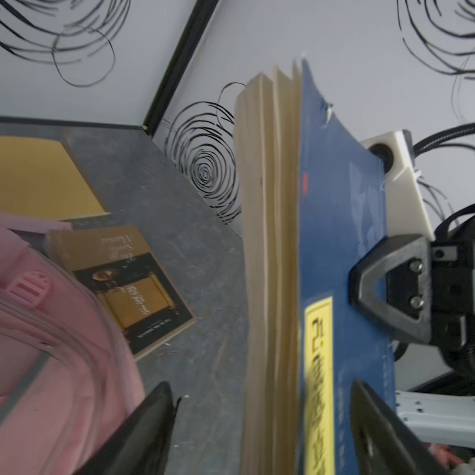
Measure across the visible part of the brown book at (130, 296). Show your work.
Real size: about 21.1 cm
Edges: (85, 229), (161, 342)
Size in the image = sqrt((161 - 85)^2 + (342 - 229)^2) = 136 px
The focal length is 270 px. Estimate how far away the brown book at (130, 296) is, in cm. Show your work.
Depth = focal length * real size / size in the image = 270 * 21.1 / 136 = 41.9 cm
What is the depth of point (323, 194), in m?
0.115
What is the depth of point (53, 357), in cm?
27.9
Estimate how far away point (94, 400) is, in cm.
28.2
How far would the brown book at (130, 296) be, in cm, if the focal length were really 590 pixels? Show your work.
Depth = focal length * real size / size in the image = 590 * 21.1 / 136 = 91.5 cm
